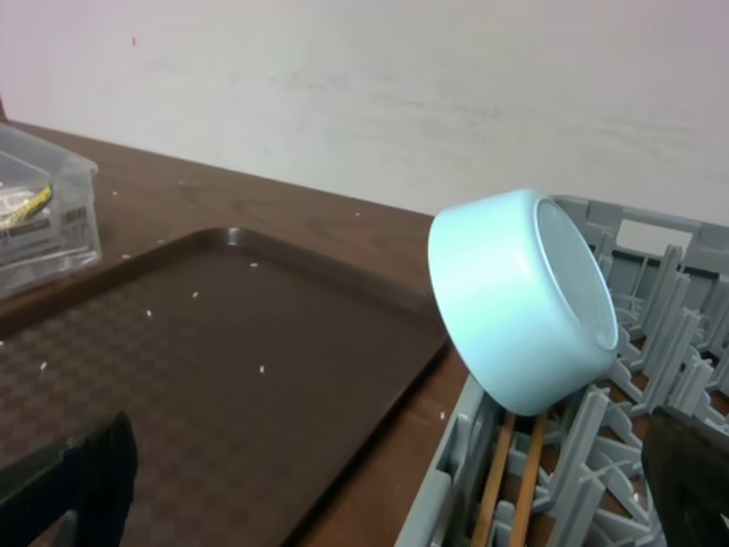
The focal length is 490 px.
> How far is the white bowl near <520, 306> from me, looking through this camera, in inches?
8.1 inches
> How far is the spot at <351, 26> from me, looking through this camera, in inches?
23.2 inches
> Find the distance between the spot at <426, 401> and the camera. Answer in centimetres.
34.9 centimetres
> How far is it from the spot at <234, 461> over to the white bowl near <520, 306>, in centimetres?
19.5 centimetres
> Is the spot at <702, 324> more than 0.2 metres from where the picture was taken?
yes
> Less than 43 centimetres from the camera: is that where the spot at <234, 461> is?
yes
